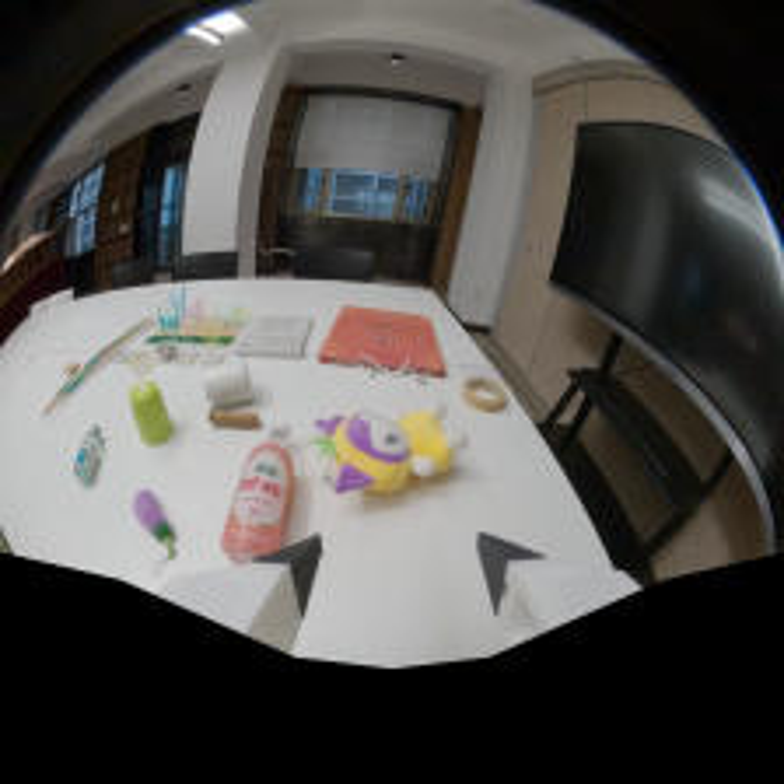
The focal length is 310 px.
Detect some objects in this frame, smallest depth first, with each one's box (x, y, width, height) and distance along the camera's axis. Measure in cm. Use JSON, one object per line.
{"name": "purple eggplant toy", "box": [133, 490, 42, 70], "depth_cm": 27.1}
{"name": "pink bottle", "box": [220, 430, 74, 134], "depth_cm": 29.3}
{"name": "yellow purple plush toy", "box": [315, 402, 154, 92], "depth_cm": 36.9}
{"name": "green cylinder", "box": [130, 382, 45, 62], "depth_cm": 37.3}
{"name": "white paper roll", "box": [203, 357, 49, 49], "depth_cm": 46.9}
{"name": "beige tape roll", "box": [462, 378, 46, 35], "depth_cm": 66.7}
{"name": "white notebook", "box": [234, 315, 78, 42], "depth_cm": 74.1}
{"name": "red folder", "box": [318, 304, 126, 74], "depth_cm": 80.4}
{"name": "black chair", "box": [172, 252, 66, 28], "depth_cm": 141.4}
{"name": "black chair", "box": [294, 245, 80, 39], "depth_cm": 169.6}

